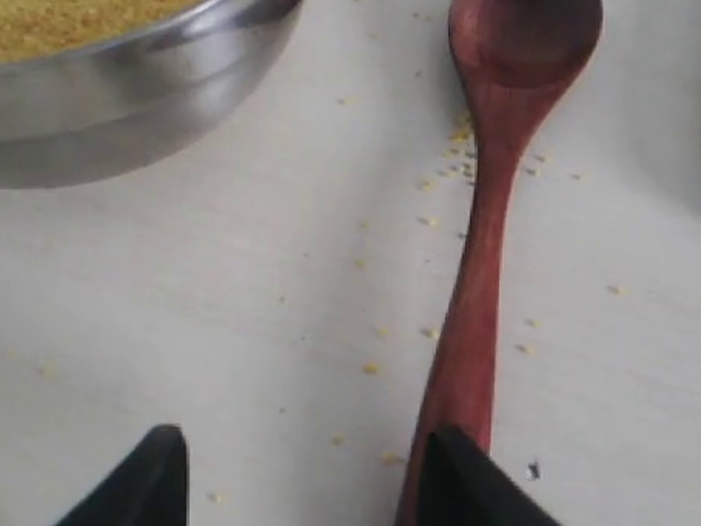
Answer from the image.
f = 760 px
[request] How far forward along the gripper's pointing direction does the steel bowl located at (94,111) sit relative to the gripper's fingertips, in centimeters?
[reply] approx. 4 cm
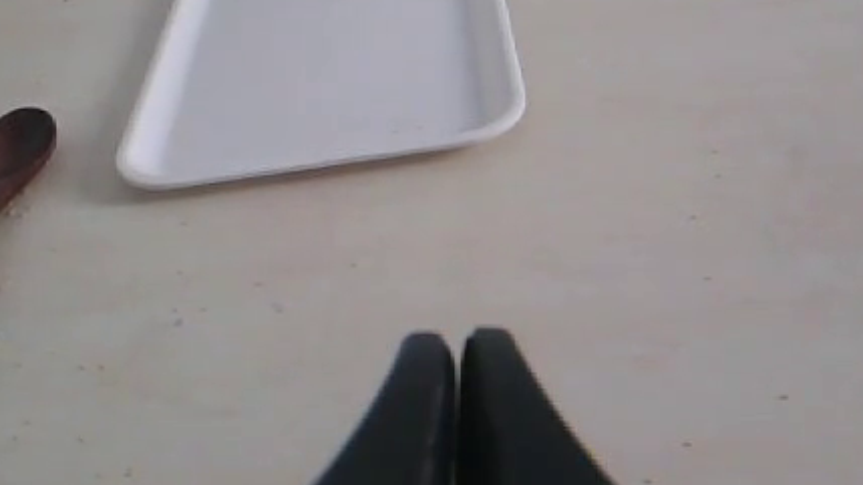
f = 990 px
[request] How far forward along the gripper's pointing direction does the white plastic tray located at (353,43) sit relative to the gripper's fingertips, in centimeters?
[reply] approx. 43 cm
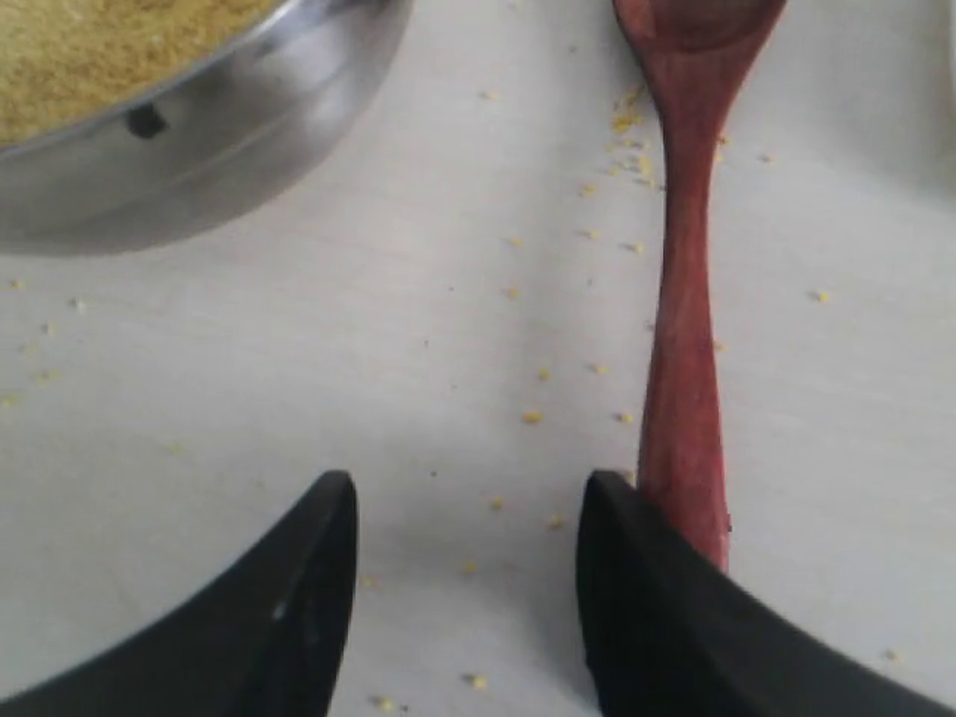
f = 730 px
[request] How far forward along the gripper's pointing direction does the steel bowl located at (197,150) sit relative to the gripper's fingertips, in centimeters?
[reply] approx. 1 cm
